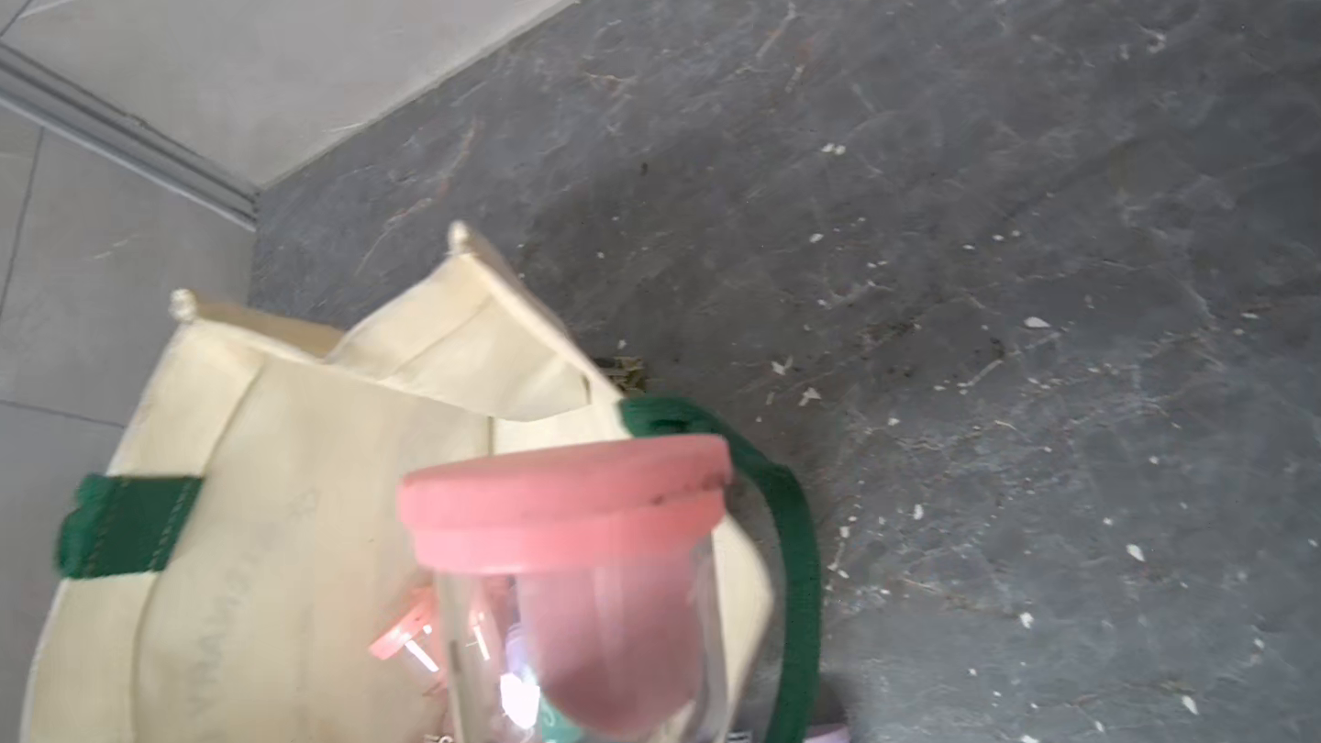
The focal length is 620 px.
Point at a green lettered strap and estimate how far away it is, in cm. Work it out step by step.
Location: (126, 524)
Endpoints: (127, 573), (129, 477)
Size in pixels = √((129 - 127)² + (573 - 477)²) = 96 px
Real size ≈ 3.5 cm
Depth = focal length · real size / size in pixels = 620 · 3.5 / 96 = 22.6 cm
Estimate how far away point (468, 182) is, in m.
0.540
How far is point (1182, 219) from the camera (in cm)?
28.2
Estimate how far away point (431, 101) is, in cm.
59.3
